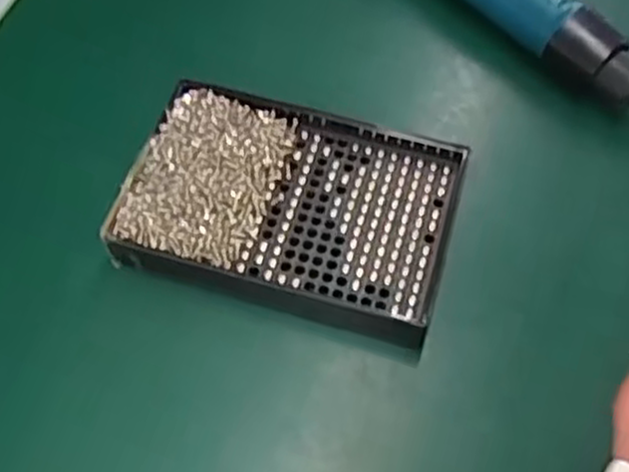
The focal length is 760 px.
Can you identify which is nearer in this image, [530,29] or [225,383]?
[225,383]

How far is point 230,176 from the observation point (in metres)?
0.333

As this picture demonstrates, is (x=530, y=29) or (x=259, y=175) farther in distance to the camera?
(x=530, y=29)

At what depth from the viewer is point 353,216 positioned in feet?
1.086

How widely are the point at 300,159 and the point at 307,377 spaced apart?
9.9cm

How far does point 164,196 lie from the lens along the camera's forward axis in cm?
32.2

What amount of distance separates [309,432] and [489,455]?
71 millimetres

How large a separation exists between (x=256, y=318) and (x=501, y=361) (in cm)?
10.5

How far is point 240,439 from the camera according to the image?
0.304 m

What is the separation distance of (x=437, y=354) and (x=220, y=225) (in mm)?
106

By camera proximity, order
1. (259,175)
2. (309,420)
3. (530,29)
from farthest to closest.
1. (530,29)
2. (259,175)
3. (309,420)

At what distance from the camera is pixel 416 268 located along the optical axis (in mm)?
320

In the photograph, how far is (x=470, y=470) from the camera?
293 mm

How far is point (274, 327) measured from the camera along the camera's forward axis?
0.322 meters

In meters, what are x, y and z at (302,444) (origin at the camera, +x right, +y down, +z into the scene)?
(-0.005, 0.081, 0.297)

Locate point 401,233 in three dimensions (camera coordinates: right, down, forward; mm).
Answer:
(37, -1, 328)

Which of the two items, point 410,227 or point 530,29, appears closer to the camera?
point 410,227

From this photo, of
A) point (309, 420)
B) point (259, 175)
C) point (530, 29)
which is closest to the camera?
point (309, 420)

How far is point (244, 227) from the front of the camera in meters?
0.325

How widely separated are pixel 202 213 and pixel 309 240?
0.047m

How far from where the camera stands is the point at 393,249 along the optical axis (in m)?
0.324

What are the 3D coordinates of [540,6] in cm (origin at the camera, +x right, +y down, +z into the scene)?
(10.8, -10.9, 36.7)

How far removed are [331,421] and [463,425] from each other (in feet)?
0.171
